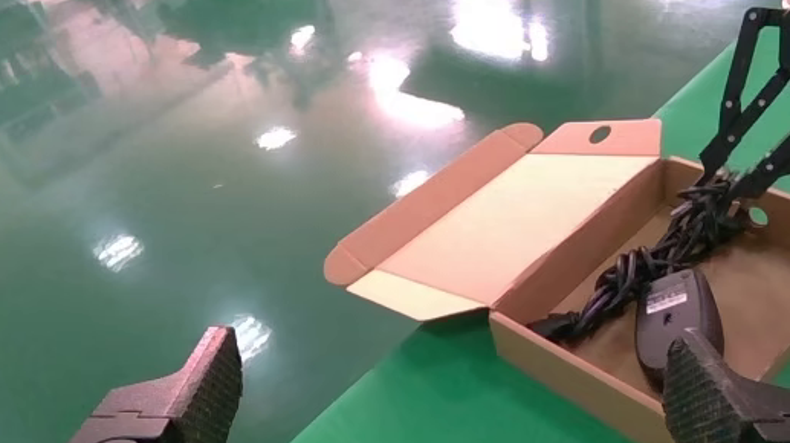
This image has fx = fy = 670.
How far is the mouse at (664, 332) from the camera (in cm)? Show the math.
True span ≈ 6.0 cm
Edge pixels: (636, 343), (716, 313)
Span in pixels = √((716 − 636)² + (343 − 313)²) = 85 px
Distance from the camera = focal length × true span / span in pixels = 670 × 6.0 / 85 = 47.3 cm
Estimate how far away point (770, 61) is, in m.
0.759
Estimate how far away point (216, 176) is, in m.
2.194
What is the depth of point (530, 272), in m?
0.532
